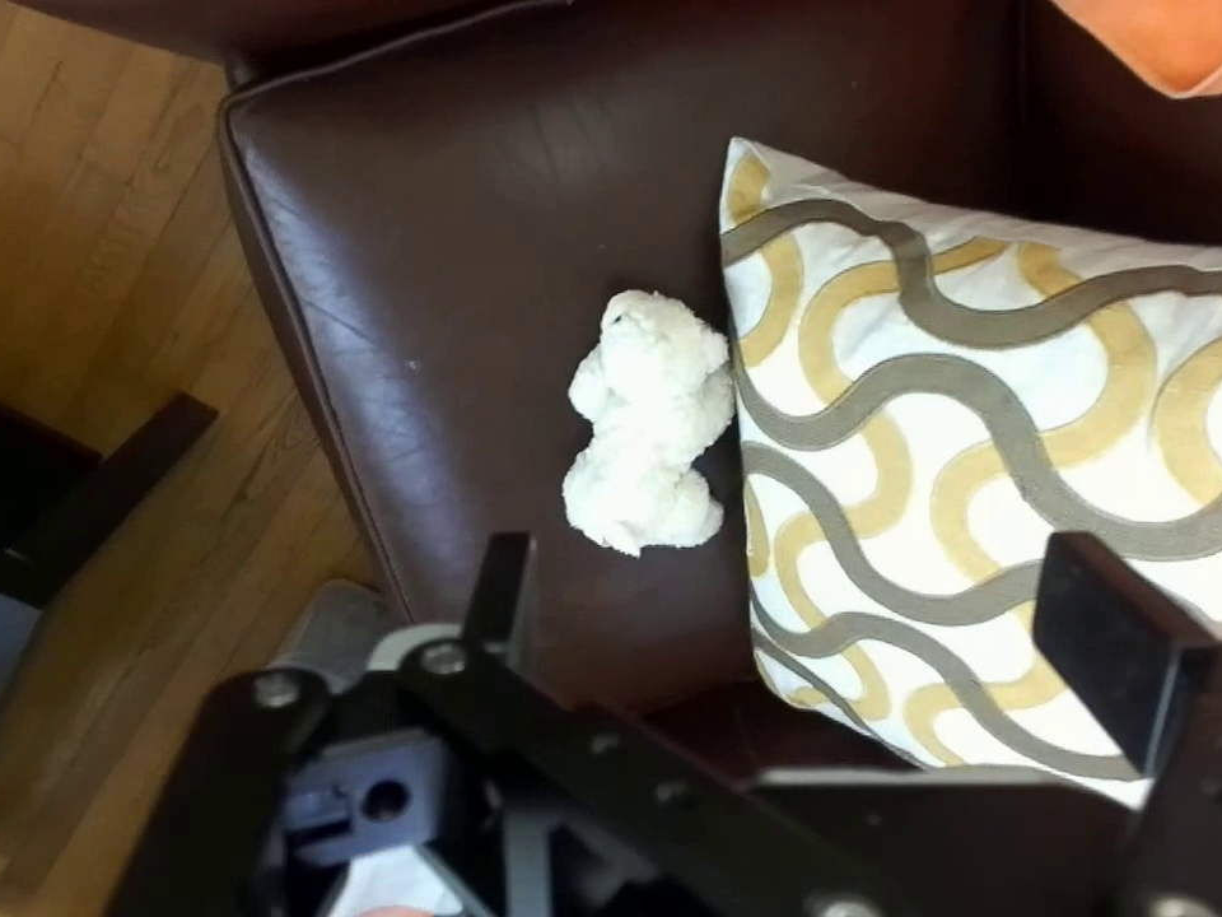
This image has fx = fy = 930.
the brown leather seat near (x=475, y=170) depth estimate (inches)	23.0
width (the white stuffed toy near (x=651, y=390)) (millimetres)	88
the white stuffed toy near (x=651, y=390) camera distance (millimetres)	570
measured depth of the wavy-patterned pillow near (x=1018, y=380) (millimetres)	471
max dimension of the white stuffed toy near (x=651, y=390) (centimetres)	16.2
